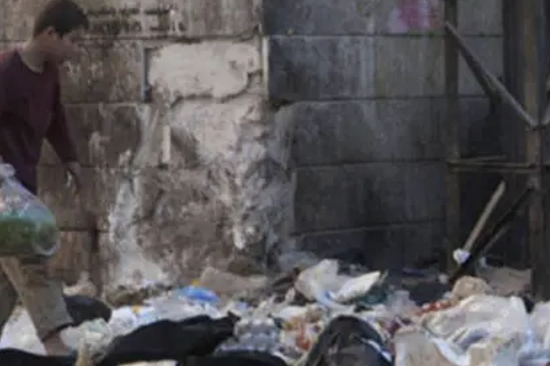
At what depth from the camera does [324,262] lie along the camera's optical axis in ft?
63.3

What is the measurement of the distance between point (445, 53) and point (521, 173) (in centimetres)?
117

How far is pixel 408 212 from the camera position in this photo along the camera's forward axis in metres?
21.1

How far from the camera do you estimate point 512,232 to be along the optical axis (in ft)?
71.3

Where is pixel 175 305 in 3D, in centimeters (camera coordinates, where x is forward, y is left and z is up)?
(1842, 52, -63)

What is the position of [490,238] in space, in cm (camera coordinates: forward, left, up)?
(1961, -119, -31)

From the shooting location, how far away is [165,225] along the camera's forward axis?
2003 cm

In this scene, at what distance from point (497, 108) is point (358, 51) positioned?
1.46 meters

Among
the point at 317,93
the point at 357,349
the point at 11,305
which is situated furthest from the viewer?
the point at 317,93

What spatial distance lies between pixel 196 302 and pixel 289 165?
52.0 inches

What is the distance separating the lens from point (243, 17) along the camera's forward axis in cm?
1932

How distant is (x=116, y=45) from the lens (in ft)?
66.5

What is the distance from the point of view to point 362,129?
2036 centimetres

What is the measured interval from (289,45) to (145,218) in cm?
151

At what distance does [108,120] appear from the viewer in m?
20.4

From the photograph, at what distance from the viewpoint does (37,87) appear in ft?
54.8

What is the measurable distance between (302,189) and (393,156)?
3.74 feet

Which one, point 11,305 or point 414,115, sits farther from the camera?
point 414,115

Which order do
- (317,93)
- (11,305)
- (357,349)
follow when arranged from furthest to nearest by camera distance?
(317,93)
(11,305)
(357,349)

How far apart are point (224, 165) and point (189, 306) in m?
1.40

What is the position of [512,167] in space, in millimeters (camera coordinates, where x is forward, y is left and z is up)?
(19252, -1283, 87)

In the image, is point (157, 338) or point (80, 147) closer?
point (157, 338)

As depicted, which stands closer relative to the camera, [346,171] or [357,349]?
[357,349]
